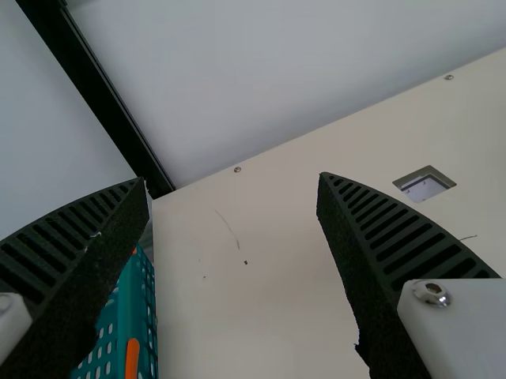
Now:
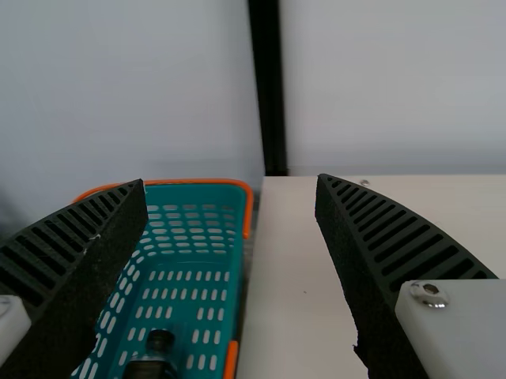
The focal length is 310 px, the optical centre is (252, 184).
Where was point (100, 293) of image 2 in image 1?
on the gripper
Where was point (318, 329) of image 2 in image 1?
[227, 302]
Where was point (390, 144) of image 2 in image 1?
[256, 127]
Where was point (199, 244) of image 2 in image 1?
hidden
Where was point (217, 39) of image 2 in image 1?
[55, 87]
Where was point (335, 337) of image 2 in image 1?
[243, 301]
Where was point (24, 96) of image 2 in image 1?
out of view
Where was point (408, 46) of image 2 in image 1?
[226, 41]
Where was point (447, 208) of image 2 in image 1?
[312, 159]
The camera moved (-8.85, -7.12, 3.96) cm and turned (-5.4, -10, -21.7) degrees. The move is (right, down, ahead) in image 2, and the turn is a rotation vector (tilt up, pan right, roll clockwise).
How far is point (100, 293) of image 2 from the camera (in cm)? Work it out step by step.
Same point in image 1: it moves with the camera, so can't triangulate
Depth ≈ 9.7 cm
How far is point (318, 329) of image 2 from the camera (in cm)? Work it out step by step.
Same point in image 1: (227, 302)
Lens distortion: small
Without the rotation = (227, 302) rotated by (5.4, 10, 21.7) degrees = (245, 262)
Disparity in x = 245 − 318 = -73 px
Pixels from centre = 245 − 252 = -7 px
Depth = (focal length × move right − pixels from centre × move ahead) ÷ disparity = (310 × (-8.85) − (-7) × 3.96) ÷ (-73) = (-2743.5 − (-27.72)) ÷ (-73) = -2715.78 ÷ (-73) = 37.2 cm
